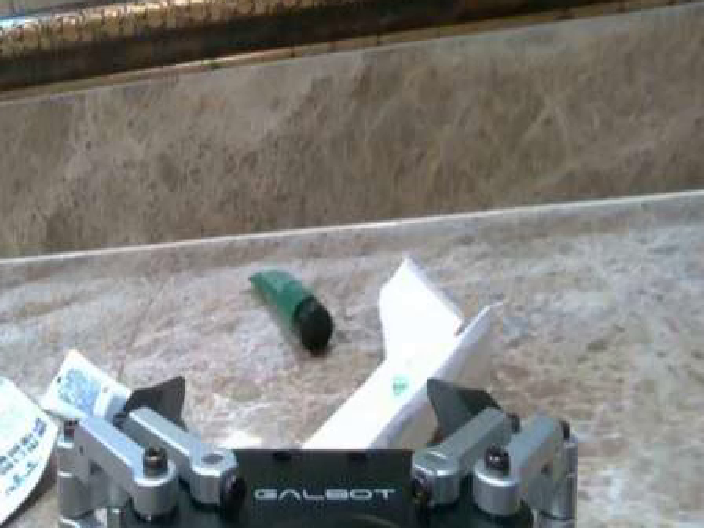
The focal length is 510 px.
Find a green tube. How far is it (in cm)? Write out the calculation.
Position in the image: (293, 307)
Edges: (279, 320), (312, 293)
Apparent size = sqrt((312 - 279)**2 + (320 - 293)**2) = 43 px
True size ~ 2.9 cm
Depth = focal length * true size / apparent size = 510 * 2.9 / 43 = 34.4 cm
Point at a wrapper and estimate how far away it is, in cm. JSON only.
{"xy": [418, 344], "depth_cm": 29.6}
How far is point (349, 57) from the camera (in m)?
0.448
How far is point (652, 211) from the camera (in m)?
0.426
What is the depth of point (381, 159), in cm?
46.6
